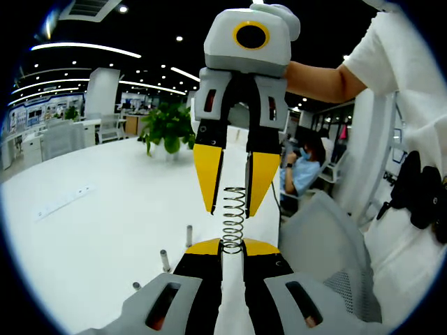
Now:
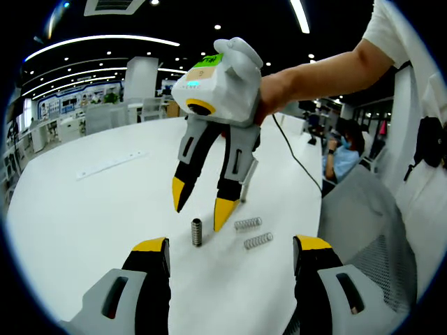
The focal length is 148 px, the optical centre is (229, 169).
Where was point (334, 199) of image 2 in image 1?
[294, 228]
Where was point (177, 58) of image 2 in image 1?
[137, 71]
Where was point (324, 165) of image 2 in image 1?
[283, 178]
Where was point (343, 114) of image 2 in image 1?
[302, 121]
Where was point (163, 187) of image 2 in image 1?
[109, 233]
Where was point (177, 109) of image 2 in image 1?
[135, 125]
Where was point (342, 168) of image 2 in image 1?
[302, 181]
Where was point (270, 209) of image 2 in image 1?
hidden
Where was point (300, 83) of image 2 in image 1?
moved
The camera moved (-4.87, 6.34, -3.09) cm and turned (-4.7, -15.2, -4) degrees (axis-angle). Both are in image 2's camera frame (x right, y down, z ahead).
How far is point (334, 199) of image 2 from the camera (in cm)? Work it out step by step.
In image 1: (294, 228)
Lens distortion: too large to triangulate
Estimated depth ≈ 33.2 cm
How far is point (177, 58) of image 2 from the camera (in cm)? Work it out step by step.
In image 1: (137, 71)
Lens distortion: too large to triangulate
Estimated depth ≈ 445.2 cm
